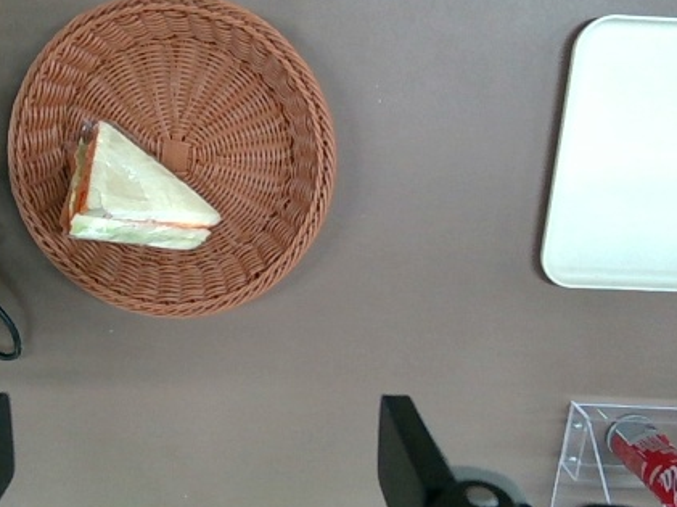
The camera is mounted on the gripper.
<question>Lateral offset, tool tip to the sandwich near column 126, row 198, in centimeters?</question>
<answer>left by 8.6</answer>
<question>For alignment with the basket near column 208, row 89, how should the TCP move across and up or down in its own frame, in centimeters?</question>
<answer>left by 2.2, up by 8.7</answer>
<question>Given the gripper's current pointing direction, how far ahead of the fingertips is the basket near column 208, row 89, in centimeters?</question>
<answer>43.6</answer>
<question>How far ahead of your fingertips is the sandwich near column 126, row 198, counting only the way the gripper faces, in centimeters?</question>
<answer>35.8</answer>
